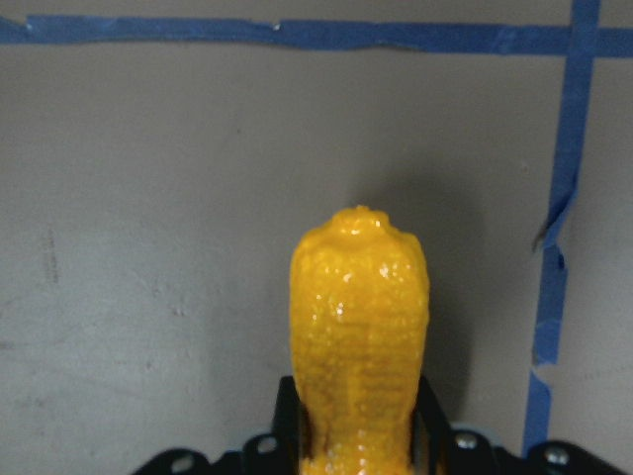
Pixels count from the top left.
(1) Tell me how far into the scene the corn at (x=358, y=317) sits, measured from the camera. [inches] Round it.
Solution: 5 inches
(2) How far is the point at (x=131, y=306) from the point at (x=319, y=272) in inches? Round it.
Solution: 4 inches
(3) Which is the far one, the point at (x=232, y=319) or the point at (x=319, y=272)?
Solution: the point at (x=232, y=319)
(4) How much distance separates the camera from the point at (x=466, y=251) in inches? Round it.
Solution: 7 inches
